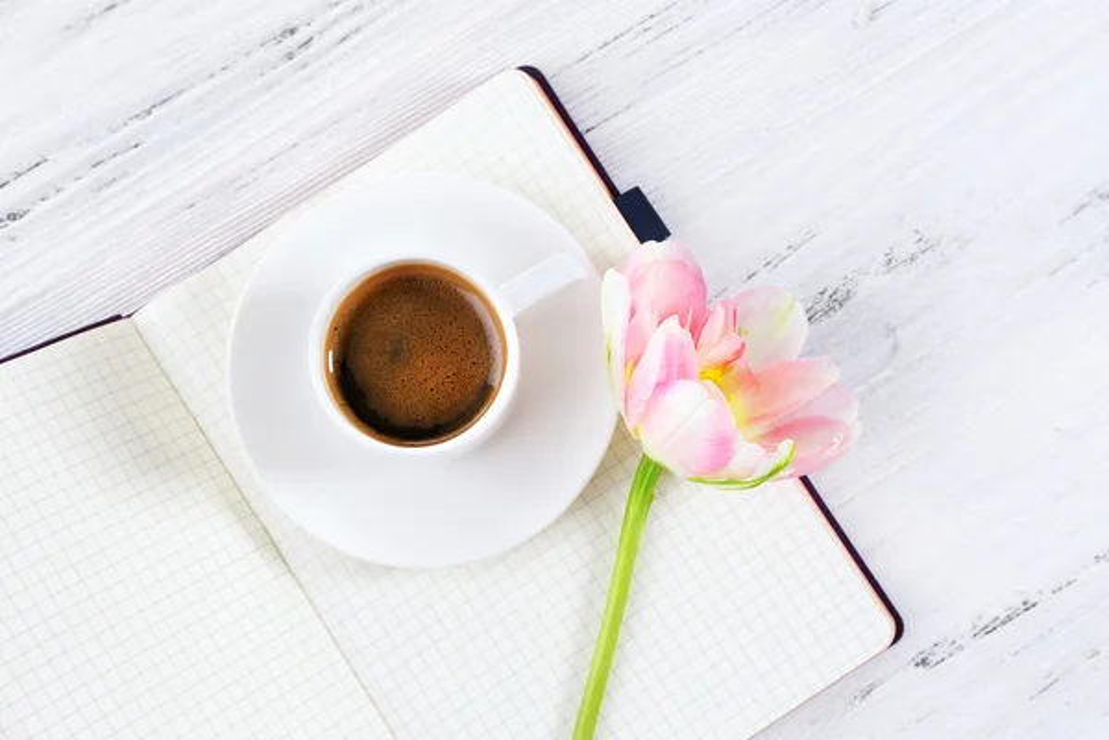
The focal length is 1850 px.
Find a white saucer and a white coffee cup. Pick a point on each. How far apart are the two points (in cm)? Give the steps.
White saucer: pixel (398, 483), depth ~ 54.3 cm
White coffee cup: pixel (505, 317), depth ~ 51.3 cm
Gap across the image ~ 5.8 cm
Depth gap = 54.3 - 51.3 = 3.0 cm
Total distance = sqrt(gap across the image**2 + depth gap**2) = sqrt(5.8**2 + 3.0**2) = 6.5 cm
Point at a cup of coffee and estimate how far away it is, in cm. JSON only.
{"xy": [426, 350], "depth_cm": 54.6}
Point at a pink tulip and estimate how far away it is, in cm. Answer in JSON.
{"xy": [719, 376], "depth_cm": 50.0}
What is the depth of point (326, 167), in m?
0.592
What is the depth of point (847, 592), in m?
0.561
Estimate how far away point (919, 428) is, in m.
0.593
